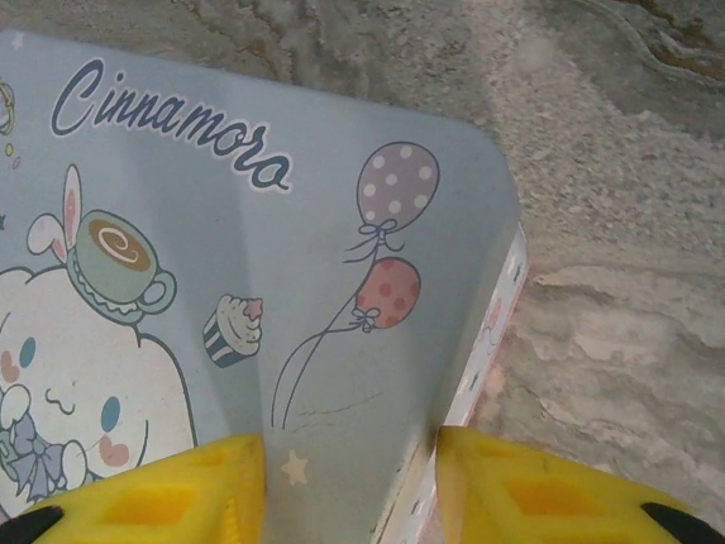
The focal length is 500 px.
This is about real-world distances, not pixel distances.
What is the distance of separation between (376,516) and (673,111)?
137 millimetres

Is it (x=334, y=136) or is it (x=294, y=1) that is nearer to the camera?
(x=334, y=136)

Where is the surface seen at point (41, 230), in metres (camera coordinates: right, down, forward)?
(-0.083, -0.011, 0.124)

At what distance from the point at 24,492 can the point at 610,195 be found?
0.569 feet

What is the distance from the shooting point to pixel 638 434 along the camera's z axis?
0.442ft

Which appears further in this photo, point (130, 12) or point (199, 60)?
point (130, 12)

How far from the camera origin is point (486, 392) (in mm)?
151

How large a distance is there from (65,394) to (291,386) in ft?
0.203

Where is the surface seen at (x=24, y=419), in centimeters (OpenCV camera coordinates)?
(-8.3, 3.6, 11.8)

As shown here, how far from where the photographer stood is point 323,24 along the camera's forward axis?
0.195 meters

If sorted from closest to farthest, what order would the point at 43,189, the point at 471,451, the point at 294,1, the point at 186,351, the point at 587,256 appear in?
the point at 471,451, the point at 186,351, the point at 43,189, the point at 587,256, the point at 294,1

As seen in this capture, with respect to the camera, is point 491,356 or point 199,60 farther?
point 199,60

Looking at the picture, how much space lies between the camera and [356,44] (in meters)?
0.187

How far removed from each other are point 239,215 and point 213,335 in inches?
0.98

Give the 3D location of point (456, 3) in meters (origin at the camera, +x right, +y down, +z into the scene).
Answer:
(0.033, -0.095, 0.174)

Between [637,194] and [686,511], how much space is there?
0.337ft

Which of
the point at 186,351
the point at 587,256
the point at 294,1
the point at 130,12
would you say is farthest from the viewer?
the point at 130,12

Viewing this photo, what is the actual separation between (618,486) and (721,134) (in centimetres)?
11.5

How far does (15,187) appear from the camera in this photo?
5.12 inches

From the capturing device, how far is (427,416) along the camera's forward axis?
82 mm

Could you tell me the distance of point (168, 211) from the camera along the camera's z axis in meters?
0.107

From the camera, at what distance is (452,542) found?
0.275ft

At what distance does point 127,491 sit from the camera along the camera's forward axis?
69 mm
